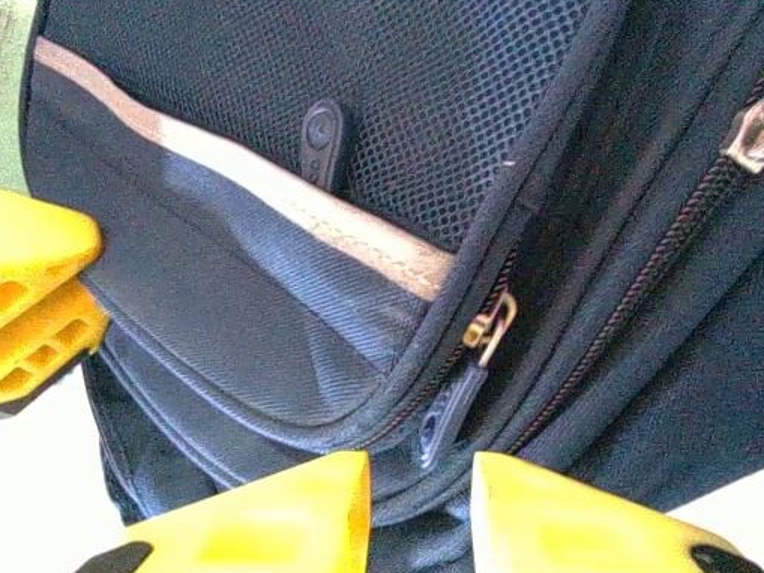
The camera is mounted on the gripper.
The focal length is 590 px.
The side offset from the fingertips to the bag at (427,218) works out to 1 mm right.
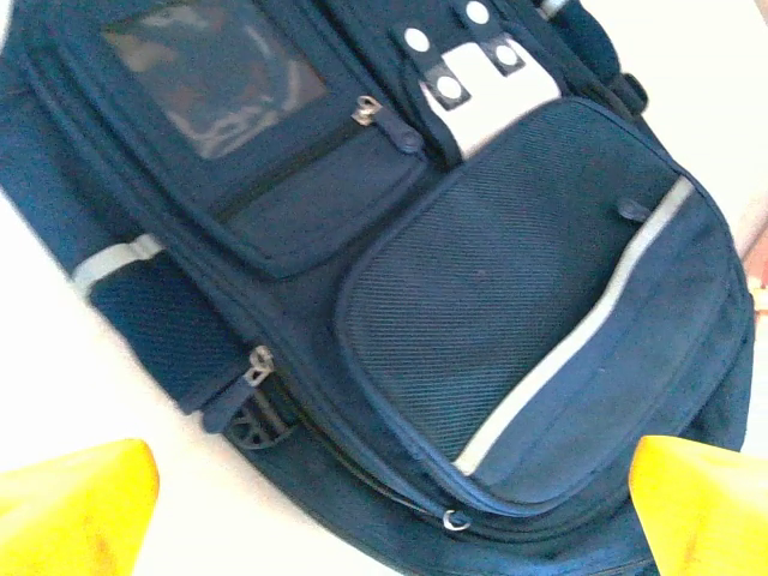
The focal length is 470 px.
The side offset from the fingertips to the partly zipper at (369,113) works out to 11 mm left.
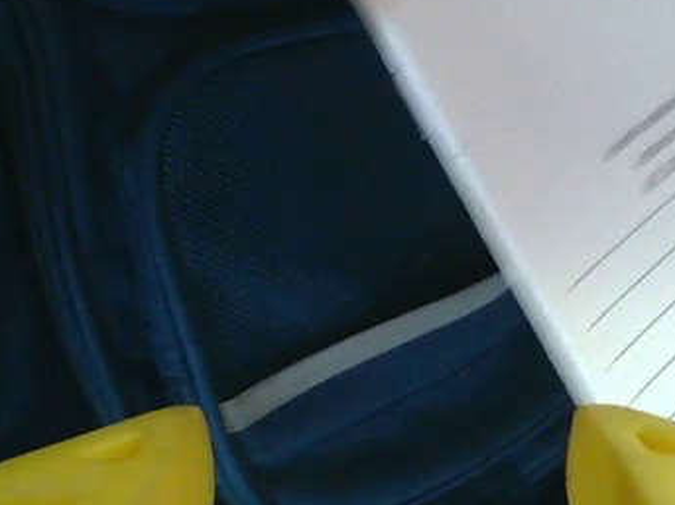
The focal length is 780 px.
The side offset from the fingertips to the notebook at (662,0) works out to 54 mm right.
